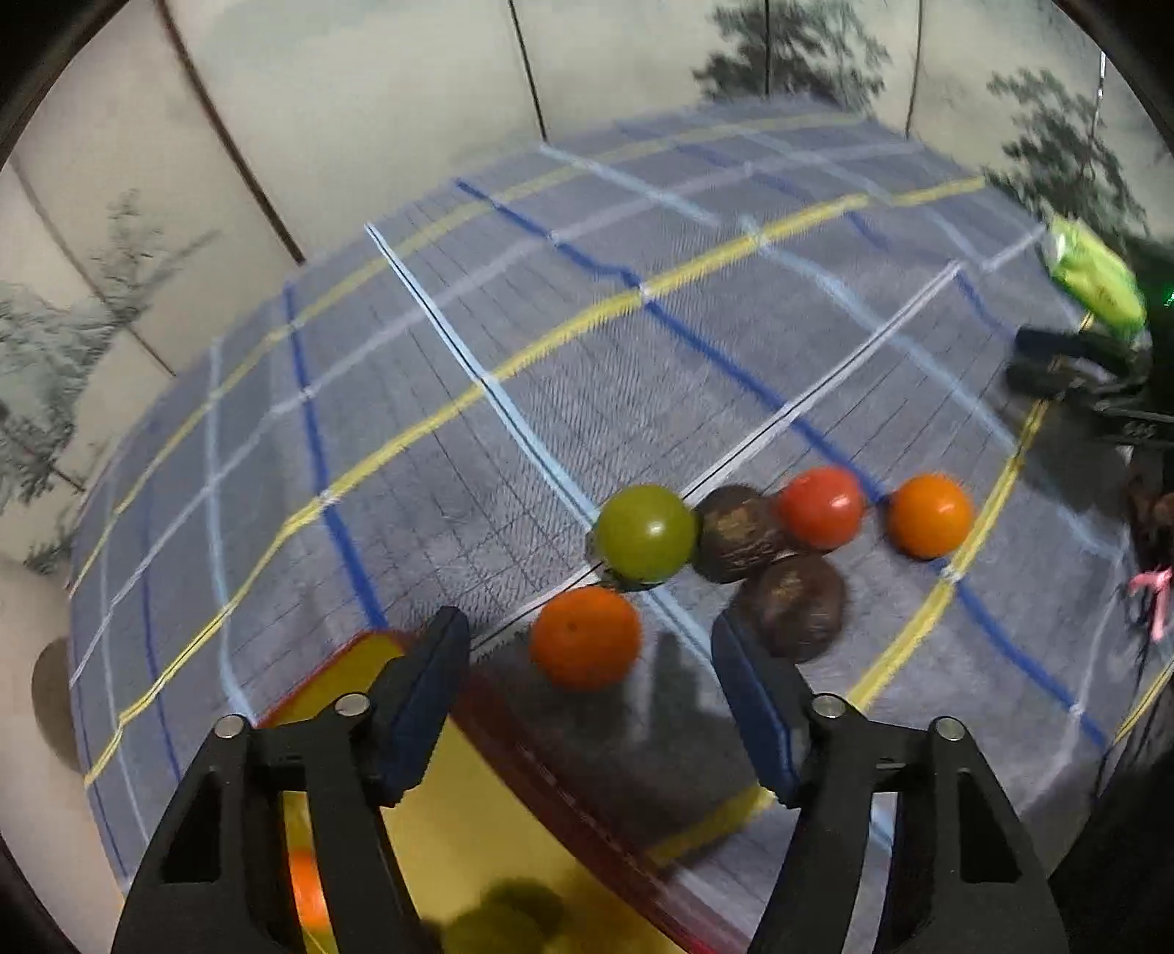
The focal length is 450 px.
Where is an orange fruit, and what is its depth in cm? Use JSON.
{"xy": [585, 637], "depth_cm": 14.0}
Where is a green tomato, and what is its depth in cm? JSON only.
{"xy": [646, 531], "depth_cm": 15.1}
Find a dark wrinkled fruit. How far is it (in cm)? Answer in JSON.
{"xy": [797, 601], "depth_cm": 13.7}
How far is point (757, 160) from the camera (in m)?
0.333
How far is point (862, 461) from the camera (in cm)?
18.1
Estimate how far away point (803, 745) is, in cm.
6.5
